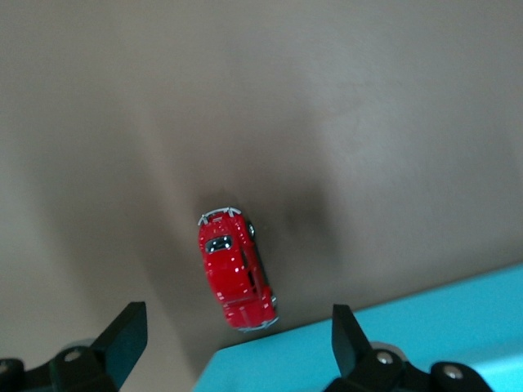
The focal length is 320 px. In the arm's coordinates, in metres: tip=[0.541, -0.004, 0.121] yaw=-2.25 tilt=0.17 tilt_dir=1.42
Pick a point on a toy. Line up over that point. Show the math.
Toy: at (234, 273)
Going straight down, the gripper lands at: (269, 238)
Offset right in the image ~ -0.021 m
Offset up in the image ~ -0.015 m
Image right, in the arm's axes = (cos(yaw), sin(yaw)) = (cos(-2.25), sin(-2.25)) = (-0.628, -0.778)
Image up, in the arm's axes = (-sin(yaw), cos(yaw)) = (0.778, -0.628)
Move = offset right * image right + offset up * image up = -0.021 * (-0.628, -0.778) + (-0.015) * (0.778, -0.628) = (0.002, 0.026) m
New position = tip + move = (0.541, -0.004) + (0.002, 0.026) = (0.543, 0.022) m
Length of the move = sqrt(0.002**2 + 0.026**2) = 0.026 m
Lined up before the move (within 0.02 m)? 0.026 >= 0.02, so no
